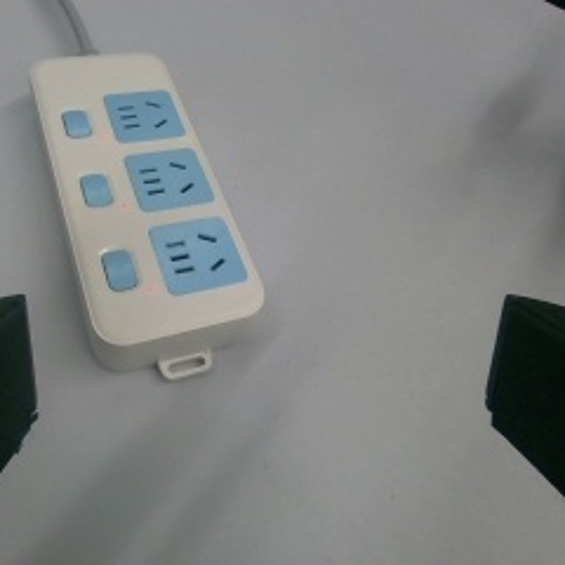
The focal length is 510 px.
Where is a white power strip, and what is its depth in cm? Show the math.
Position in the image: (170, 288)
Edges: (67, 229), (221, 194)
Apparent size = sqrt((221 - 67)^2 + (229 - 194)^2) = 158 px
True size: about 7.0 cm
Depth = focal length * true size / apparent size = 510 * 7.0 / 158 = 22.6 cm
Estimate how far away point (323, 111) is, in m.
0.325
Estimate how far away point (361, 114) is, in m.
0.330
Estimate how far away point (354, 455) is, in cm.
21.3
